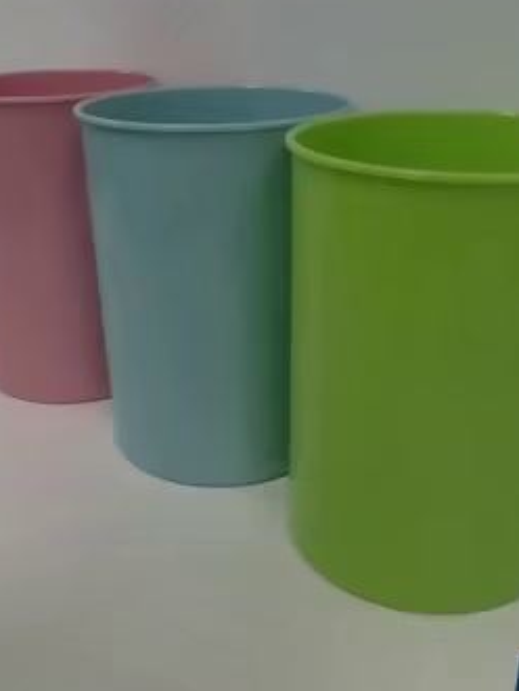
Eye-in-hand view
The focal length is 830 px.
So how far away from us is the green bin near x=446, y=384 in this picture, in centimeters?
37

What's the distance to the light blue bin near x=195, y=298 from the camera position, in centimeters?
47

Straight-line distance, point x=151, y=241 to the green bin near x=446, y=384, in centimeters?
18

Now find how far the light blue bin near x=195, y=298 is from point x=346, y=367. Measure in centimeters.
12

